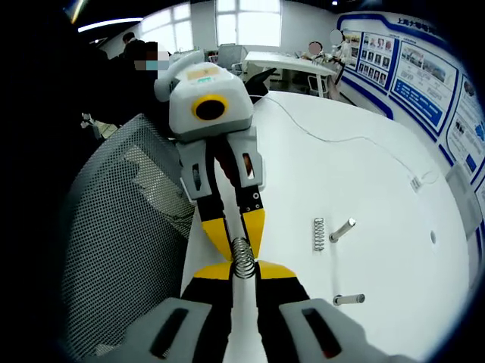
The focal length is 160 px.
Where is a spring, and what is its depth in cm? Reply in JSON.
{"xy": [243, 256], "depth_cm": 12.7}
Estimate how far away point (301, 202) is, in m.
0.259
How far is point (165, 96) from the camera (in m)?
0.111
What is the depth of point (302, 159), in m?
0.326
